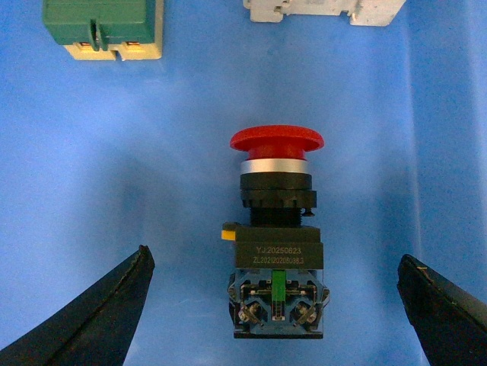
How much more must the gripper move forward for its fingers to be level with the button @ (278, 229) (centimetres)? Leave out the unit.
0.8
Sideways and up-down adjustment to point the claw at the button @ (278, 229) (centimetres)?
0.3 right and 0.3 up
